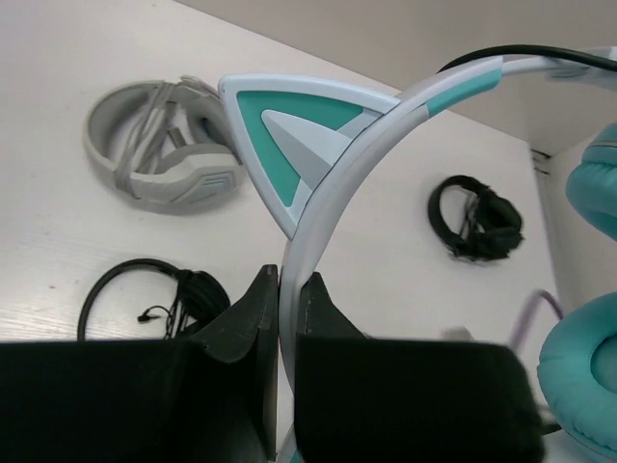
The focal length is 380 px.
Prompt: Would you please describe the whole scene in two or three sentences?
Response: Several headsets are spread out on a pale tabletop, including a bulky grey-white one and black ones with thin bands. In the foreground, dark gripper fingers are at the band of a white and teal headset with a triangular cat-ear point and teal ear cushions.

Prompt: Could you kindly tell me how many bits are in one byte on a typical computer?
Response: Eight bits

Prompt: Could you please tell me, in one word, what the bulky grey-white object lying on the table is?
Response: Headset

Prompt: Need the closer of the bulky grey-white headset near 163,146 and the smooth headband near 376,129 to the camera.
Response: smooth headband

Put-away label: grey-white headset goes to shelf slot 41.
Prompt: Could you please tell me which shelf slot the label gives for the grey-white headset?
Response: Shelf slot 41

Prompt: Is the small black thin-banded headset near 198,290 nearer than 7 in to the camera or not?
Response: No.

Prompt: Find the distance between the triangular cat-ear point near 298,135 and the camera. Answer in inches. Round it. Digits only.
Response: 4

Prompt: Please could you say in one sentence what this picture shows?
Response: A dark gripper is at the band of a white and teal cat-ear headset, with other headsets lying on a pale table behind it.

